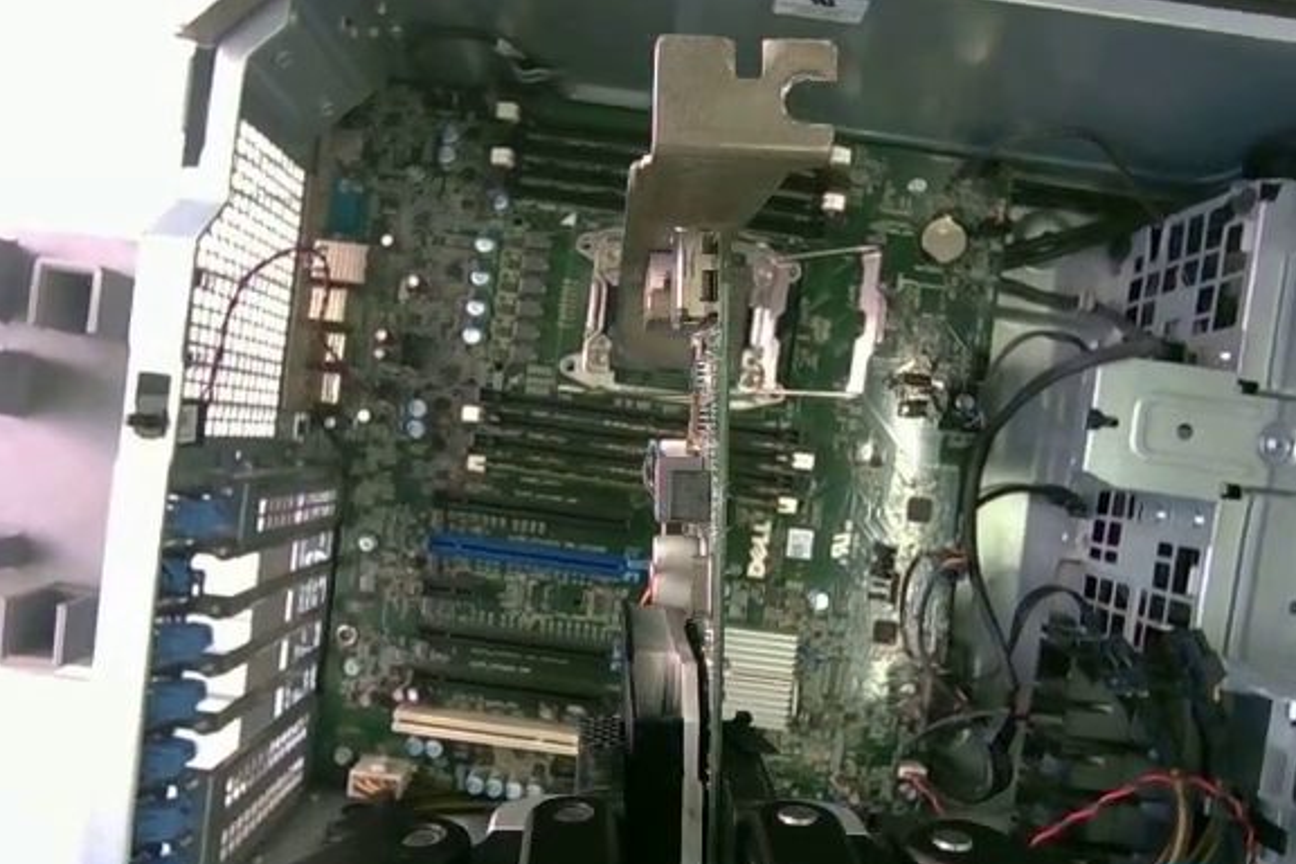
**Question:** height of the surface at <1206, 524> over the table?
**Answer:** ~6.9 cm

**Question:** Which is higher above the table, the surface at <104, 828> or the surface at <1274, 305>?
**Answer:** the surface at <104, 828>

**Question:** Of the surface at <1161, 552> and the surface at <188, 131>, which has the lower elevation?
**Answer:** the surface at <1161, 552>

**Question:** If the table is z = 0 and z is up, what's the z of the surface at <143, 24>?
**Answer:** ~0.0 cm

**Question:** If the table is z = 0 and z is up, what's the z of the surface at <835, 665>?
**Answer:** ~0.0 cm

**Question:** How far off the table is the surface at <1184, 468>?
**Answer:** ~7.5 cm

